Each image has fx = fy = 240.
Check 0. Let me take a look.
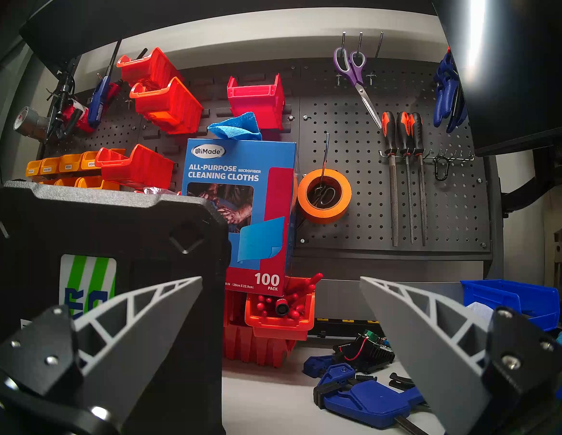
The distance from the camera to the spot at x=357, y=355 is 38.9 cm.
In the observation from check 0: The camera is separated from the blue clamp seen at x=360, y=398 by 27.5 cm.
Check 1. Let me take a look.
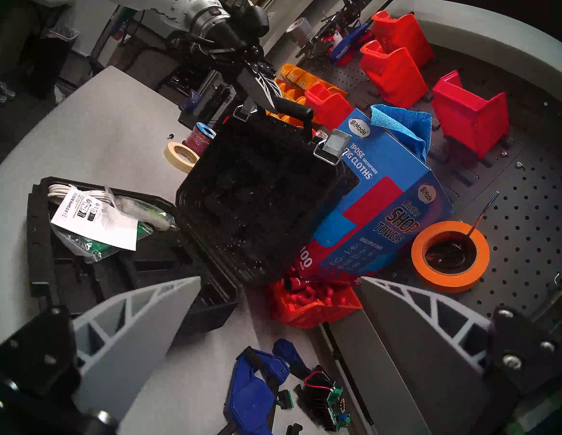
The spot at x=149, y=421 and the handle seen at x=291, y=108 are 43.2 cm apart.
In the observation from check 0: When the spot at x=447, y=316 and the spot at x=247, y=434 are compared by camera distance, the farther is the spot at x=247, y=434.
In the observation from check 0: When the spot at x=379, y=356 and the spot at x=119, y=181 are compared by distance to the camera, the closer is the spot at x=379, y=356.
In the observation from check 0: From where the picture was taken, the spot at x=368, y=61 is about 57.0 cm away.
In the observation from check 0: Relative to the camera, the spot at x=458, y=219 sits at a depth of 49.1 cm.
